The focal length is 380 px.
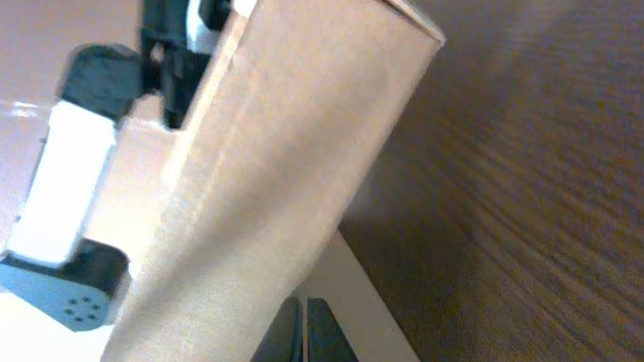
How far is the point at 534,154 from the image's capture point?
0.125m

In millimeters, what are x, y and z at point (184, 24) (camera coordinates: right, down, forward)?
(-132, -150, 354)

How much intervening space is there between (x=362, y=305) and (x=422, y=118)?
121mm

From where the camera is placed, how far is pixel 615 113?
10.1 centimetres

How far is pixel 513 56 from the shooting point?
13.7 centimetres

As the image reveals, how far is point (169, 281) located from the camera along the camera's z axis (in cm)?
10.9

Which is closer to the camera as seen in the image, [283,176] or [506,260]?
[283,176]

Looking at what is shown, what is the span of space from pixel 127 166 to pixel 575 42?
0.931 m

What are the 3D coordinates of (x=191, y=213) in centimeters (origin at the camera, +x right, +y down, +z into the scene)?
(-3.6, 0.9, 10.2)

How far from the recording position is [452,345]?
155 millimetres

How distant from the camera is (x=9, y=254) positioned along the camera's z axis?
0.381m

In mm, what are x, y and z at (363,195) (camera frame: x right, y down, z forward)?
(27, 9, 252)

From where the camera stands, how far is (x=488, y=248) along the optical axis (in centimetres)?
14.0

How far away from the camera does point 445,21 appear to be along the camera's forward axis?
0.588ft

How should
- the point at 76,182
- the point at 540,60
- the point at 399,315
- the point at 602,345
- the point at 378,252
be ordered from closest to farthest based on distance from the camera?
the point at 602,345 < the point at 540,60 < the point at 399,315 < the point at 378,252 < the point at 76,182

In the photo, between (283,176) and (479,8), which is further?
(479,8)

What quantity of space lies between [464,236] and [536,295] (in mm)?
38

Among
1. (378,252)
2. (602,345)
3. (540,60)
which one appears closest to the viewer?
(602,345)

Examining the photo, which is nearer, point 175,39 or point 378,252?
point 378,252

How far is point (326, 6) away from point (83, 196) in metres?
0.385

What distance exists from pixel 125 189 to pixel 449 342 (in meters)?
0.901

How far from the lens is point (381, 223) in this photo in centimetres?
22.5

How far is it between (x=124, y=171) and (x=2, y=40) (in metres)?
0.355
